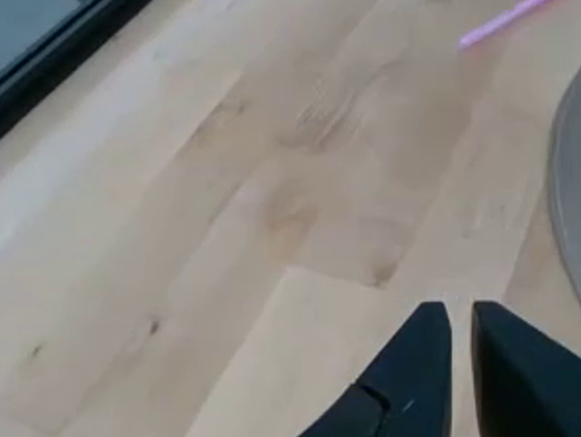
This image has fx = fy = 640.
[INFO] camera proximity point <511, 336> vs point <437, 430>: point <437, 430>
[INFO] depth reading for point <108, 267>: 31.4 cm
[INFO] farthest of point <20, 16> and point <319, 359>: point <20, 16>
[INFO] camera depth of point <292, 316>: 27.0 cm
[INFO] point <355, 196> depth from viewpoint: 30.5 cm
